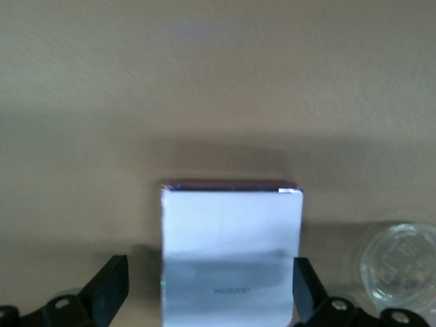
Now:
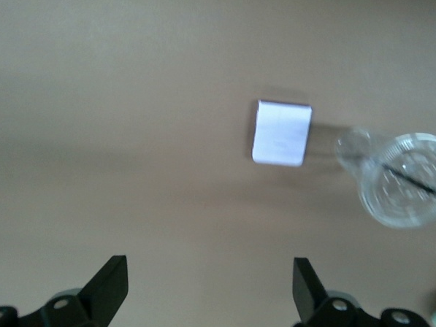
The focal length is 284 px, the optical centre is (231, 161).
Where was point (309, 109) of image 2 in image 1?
[296, 194]
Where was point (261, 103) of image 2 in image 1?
[169, 191]
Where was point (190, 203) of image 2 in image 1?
out of view
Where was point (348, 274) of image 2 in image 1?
out of view
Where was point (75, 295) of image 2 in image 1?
on the gripper
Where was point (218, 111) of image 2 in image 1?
[64, 217]
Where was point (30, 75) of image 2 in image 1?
out of view
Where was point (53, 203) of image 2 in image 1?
out of view
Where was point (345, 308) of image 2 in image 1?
on the gripper
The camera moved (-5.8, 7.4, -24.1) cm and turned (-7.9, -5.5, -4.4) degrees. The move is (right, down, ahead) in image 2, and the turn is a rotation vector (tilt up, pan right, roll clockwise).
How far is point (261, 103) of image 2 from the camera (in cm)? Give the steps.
Match in image 1: (169, 191)
Lens distortion: small
Corrected for the turn = (169, 191) rotated by (7.9, 5.5, 4.4) degrees = (197, 148)
Shift in x = 197 - 261 = -64 px
Pixels from centre = 197 - 231 = -34 px
Depth = (focal length * move right - pixels from centre * move ahead) / shift = (284 * (-5.8) - (-34) * (-24.1)) / (-64) = (-1647.2 - 819.4) / (-64) = -2466.6 / (-64) = 38.5 cm
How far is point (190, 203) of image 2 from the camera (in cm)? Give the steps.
Match in image 1: out of view, so can't triangulate
Depth ~ 44.5 cm
